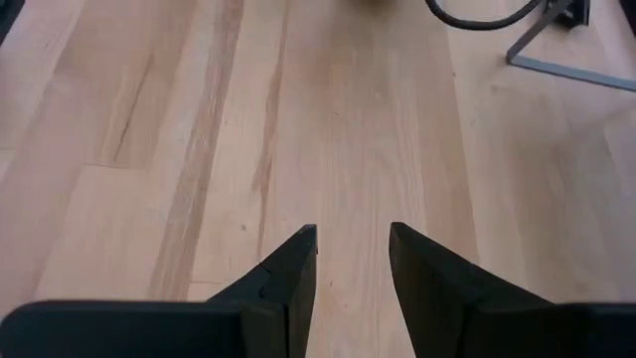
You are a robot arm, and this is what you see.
side shift to align with the grey stand @ column 547, row 68 - 27.1 centimetres to the right
fingertips to the grey stand @ column 547, row 68 along approach axis - 32.3 centimetres
vertical aim offset for the grey stand @ column 547, row 68, gripper frame - 4.9 centimetres up
